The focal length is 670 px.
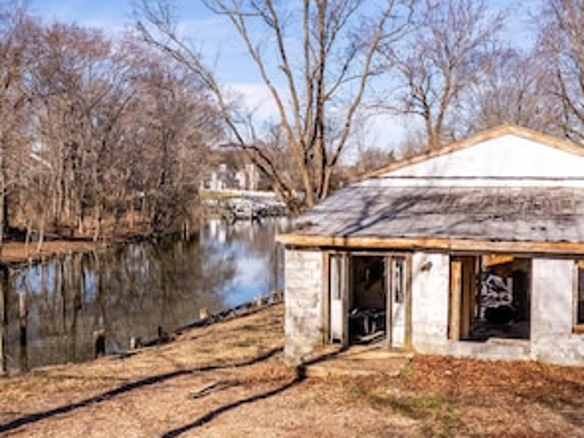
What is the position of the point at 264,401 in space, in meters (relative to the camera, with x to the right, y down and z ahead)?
(-0.50, 3.14, 11.60)

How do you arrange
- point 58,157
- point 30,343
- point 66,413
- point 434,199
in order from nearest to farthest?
point 66,413 < point 434,199 < point 30,343 < point 58,157

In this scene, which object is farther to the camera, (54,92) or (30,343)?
(54,92)

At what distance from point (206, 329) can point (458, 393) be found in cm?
968

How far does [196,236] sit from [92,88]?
14621 millimetres

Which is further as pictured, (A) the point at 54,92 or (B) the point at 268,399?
(A) the point at 54,92

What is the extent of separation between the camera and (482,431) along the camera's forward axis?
400 inches

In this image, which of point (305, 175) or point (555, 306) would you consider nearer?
point (555, 306)

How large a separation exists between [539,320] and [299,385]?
5.03m

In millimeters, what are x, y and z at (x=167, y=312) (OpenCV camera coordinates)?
(-5017, 3711, 26548)

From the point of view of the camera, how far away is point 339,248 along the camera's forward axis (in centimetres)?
1426

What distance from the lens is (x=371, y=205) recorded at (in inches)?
668

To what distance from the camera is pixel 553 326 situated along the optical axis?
45.2 feet

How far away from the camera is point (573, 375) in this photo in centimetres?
1304

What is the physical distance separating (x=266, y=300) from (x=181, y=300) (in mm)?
4741

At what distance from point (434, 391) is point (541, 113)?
3623cm

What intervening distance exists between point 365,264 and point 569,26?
19289 millimetres

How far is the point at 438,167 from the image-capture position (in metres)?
18.7

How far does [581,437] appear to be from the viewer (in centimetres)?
1005

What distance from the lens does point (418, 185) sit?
18.6 meters

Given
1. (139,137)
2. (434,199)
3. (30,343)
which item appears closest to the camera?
(434,199)

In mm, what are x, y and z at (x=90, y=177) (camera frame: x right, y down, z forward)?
(-16067, -3304, 52280)

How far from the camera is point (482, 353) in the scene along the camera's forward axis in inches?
553
